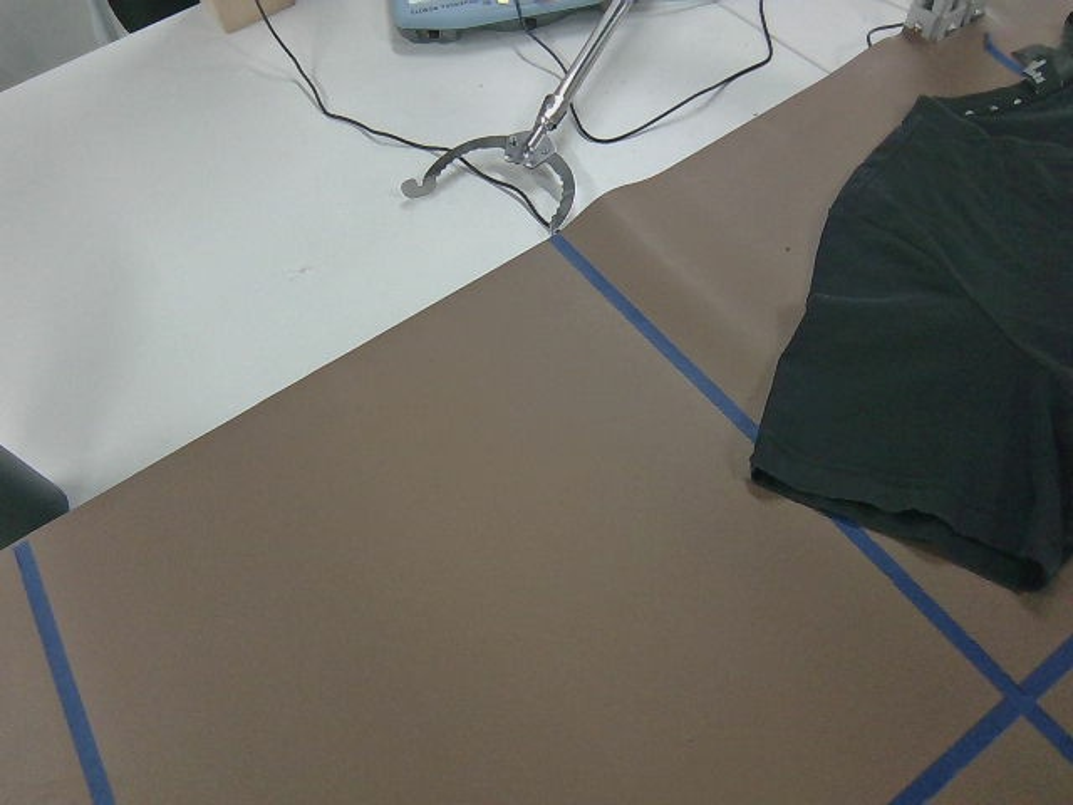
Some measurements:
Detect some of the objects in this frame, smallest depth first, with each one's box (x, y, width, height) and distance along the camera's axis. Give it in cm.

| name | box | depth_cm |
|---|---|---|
| dark green shorts | [753, 87, 320, 502] | 47.6 |
| metal clamp stand | [402, 0, 232, 231] | 73.7 |

